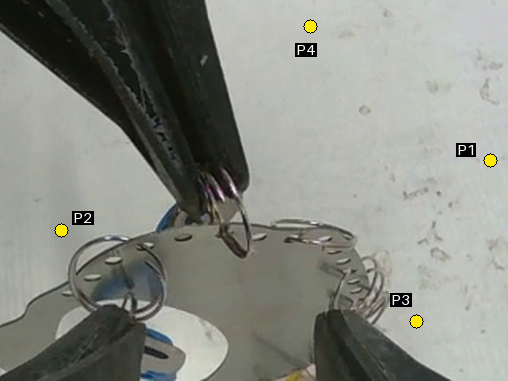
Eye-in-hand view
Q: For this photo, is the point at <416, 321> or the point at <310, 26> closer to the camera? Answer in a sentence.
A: In this photo, of the point at <416, 321> and the point at <310, 26>, the one closer to the camera is the point at <416, 321>.
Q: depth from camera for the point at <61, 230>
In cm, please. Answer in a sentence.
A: The estimated depth of the point at <61, 230> from the camera is 38.4 cm.
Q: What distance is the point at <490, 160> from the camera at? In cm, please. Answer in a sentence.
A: The point at <490, 160> is at a depth of 40.6 cm.
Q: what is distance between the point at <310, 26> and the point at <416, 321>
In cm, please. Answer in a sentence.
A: The actual distance between the point at <310, 26> and the point at <416, 321> is close to 20.3 cm.
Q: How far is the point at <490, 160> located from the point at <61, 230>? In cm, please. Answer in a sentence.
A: The vector from the point at <490, 160> to the point at <61, 230> has a length of 25.0 cm.
